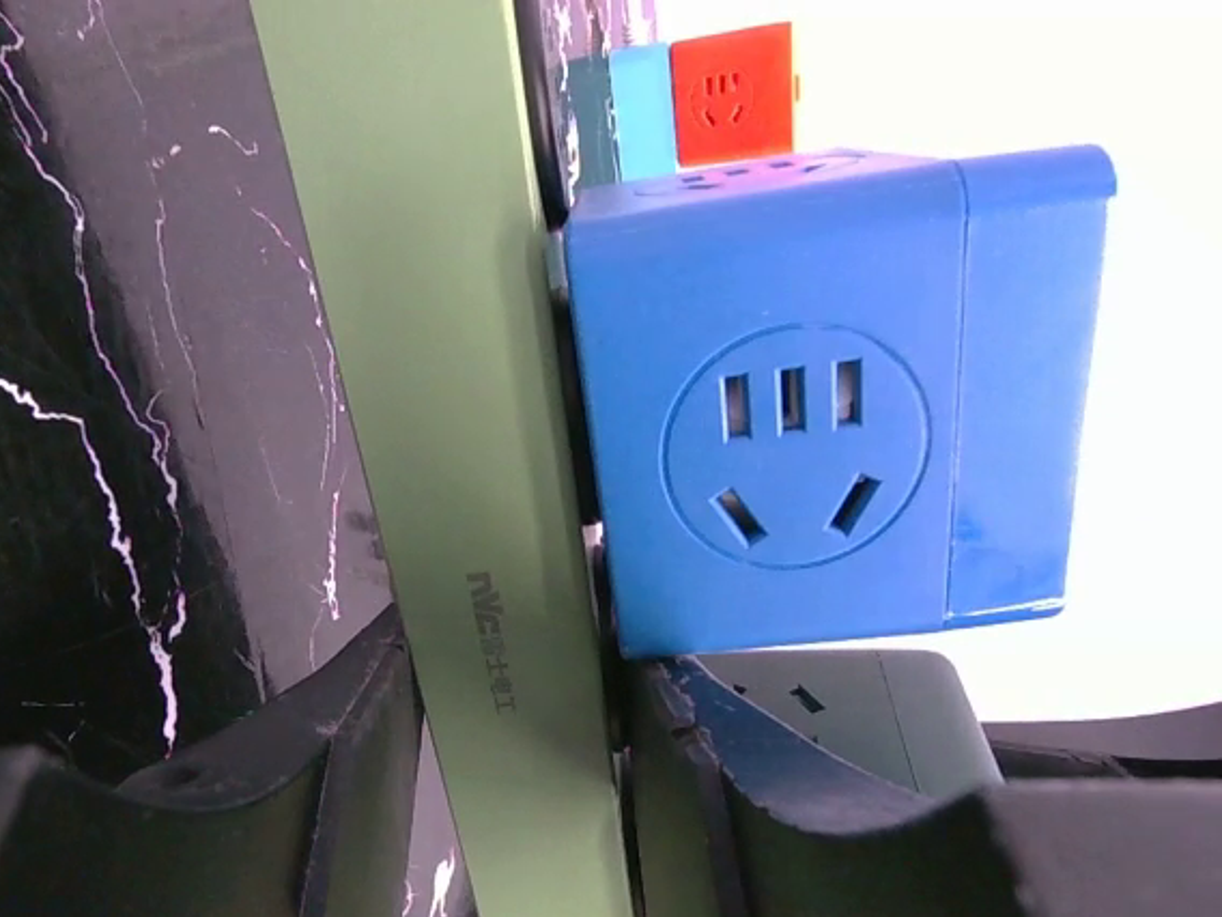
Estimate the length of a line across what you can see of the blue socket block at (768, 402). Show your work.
True size ≈ 5.8 cm
Edges: (589, 421), (1087, 371)
Apparent size = √((1087 - 589)² + (421 - 371)²) = 501 px
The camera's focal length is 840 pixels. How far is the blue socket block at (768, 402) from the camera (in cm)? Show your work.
Depth = focal length · true size / apparent size = 840 · 5.8 / 501 = 9.7 cm
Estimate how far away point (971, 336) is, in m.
0.096
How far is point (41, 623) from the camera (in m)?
0.112
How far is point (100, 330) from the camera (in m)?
0.122
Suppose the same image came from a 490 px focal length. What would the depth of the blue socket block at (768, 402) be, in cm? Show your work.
Depth = focal length · true size / apparent size = 490 · 5.8 / 501 = 5.7 cm
